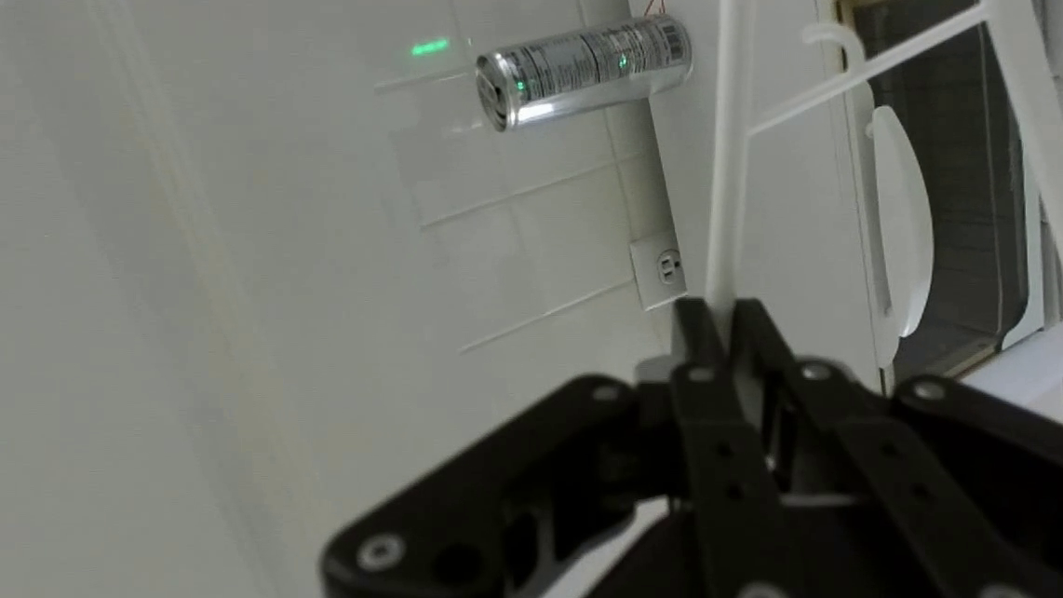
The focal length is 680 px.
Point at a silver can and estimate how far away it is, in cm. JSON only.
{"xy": [547, 78], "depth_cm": 47.1}
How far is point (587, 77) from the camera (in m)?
0.486
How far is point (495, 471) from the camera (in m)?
0.099
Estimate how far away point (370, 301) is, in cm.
55.6
